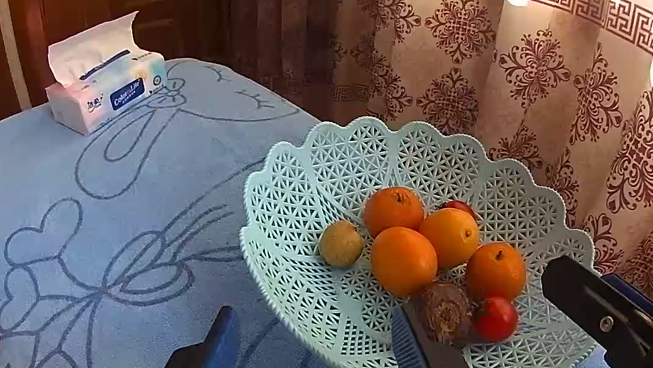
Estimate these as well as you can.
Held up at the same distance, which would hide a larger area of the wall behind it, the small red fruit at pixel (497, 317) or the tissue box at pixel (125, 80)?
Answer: the tissue box
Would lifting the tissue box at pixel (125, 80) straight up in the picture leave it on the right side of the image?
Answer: no
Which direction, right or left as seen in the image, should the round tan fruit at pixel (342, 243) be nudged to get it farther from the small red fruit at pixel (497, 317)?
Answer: left
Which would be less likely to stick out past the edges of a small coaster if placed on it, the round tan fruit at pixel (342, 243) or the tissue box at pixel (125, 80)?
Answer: the round tan fruit
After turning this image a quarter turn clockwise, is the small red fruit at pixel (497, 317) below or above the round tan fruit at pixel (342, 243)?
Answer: below
